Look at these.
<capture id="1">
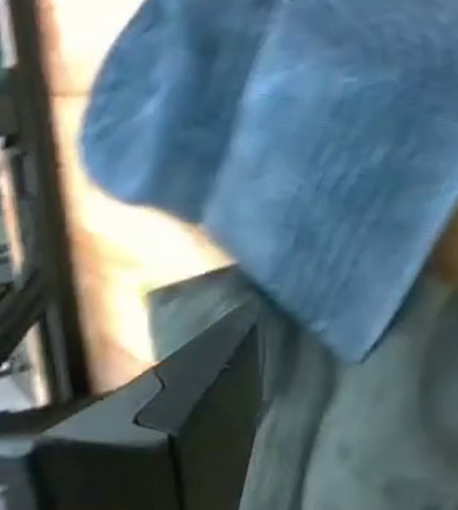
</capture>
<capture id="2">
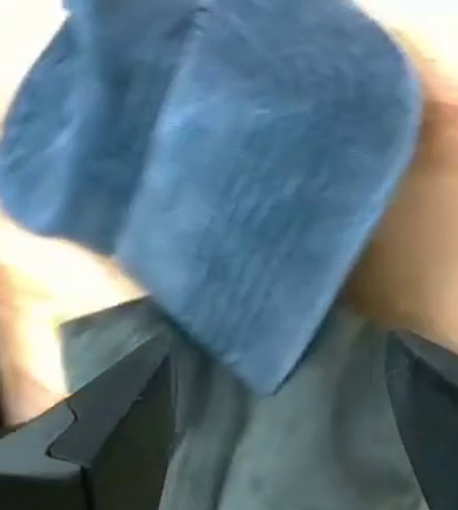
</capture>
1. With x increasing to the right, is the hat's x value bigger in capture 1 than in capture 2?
Yes.
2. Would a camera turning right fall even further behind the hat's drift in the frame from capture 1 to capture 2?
Yes.
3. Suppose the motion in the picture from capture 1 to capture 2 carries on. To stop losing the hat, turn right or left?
Left.
